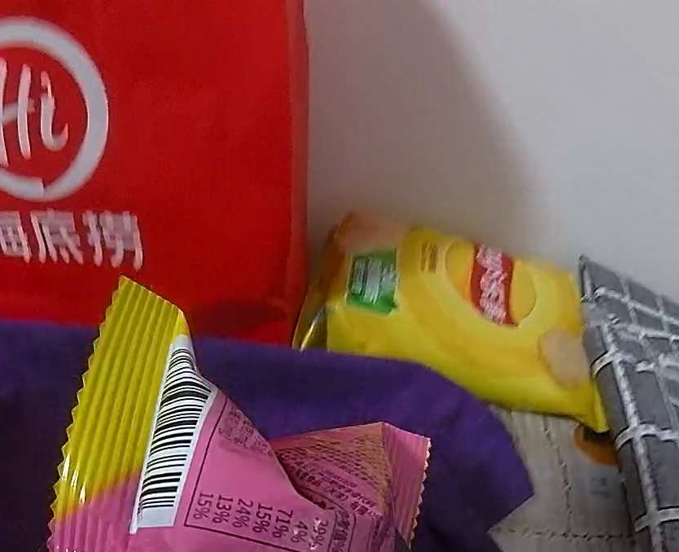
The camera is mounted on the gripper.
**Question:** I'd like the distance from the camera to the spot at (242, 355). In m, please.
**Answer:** about 0.232 m

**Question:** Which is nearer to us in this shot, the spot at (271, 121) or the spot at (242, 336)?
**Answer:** the spot at (271, 121)

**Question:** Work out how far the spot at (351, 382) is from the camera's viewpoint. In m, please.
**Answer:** about 0.232 m

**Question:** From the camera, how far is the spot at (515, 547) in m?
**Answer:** about 0.200 m

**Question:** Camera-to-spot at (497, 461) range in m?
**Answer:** about 0.204 m

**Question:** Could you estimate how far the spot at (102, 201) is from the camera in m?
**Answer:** about 0.196 m

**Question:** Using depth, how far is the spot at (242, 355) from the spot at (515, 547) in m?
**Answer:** about 0.161 m

